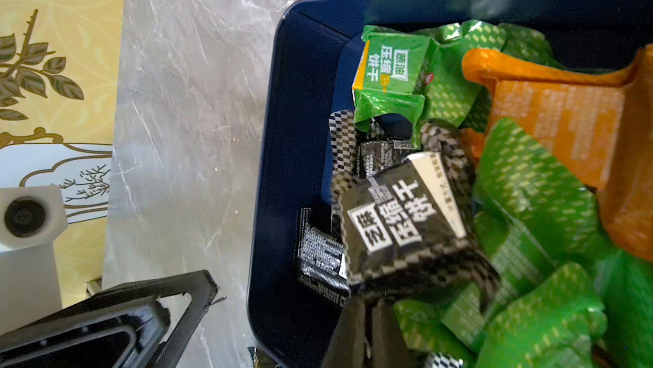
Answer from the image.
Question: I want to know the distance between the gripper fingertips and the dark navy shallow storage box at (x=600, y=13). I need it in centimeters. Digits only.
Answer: 13.4

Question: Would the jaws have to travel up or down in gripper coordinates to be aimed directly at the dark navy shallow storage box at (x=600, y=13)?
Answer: up

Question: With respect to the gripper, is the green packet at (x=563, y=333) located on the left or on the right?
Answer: right

